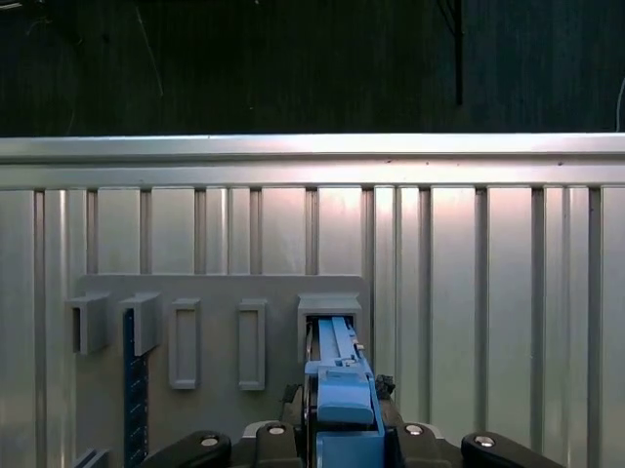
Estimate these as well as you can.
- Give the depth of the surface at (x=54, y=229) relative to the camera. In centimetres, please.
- 27.5 cm
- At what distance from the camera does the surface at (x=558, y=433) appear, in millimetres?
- 270 mm
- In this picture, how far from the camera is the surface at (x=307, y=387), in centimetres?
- 13.8 cm
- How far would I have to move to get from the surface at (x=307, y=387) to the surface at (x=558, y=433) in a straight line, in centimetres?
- 23.6 cm
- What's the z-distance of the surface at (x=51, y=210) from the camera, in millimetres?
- 275 mm
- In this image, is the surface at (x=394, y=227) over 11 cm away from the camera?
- yes
